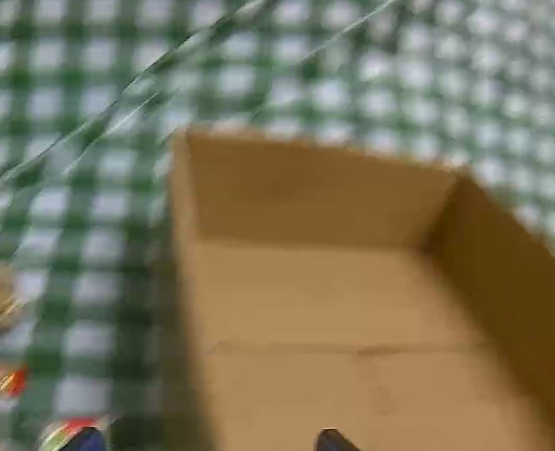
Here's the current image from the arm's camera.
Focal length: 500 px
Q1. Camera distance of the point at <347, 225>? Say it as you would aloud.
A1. Four hundred sixty-six millimetres.

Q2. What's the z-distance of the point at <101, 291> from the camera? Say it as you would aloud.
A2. Three hundred sixty-eight millimetres.

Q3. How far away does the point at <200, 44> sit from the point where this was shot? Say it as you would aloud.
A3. Six hundred eight millimetres.

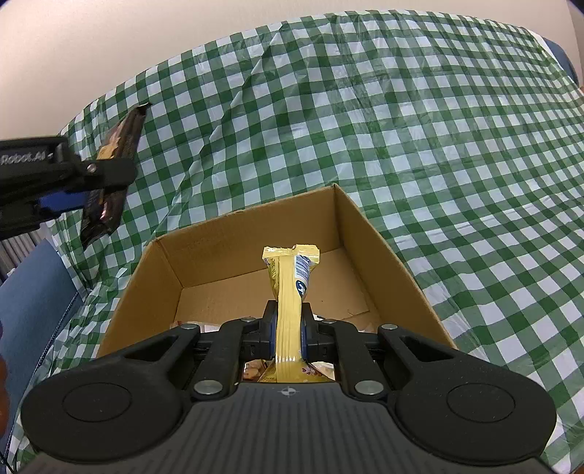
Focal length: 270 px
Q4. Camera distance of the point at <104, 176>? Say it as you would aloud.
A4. One hundred twenty-six millimetres.

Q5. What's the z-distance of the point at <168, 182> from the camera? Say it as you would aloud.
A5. Five hundred fifty-four millimetres.

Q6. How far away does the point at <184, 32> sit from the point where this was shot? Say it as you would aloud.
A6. Five hundred three millimetres.

